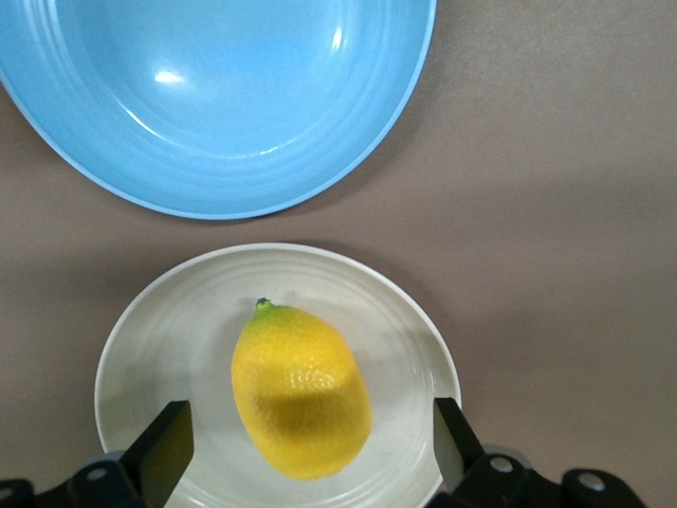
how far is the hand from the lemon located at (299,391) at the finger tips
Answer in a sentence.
The Euclidean distance from the gripper fingertips to the lemon located at (299,391) is 1.2 centimetres.
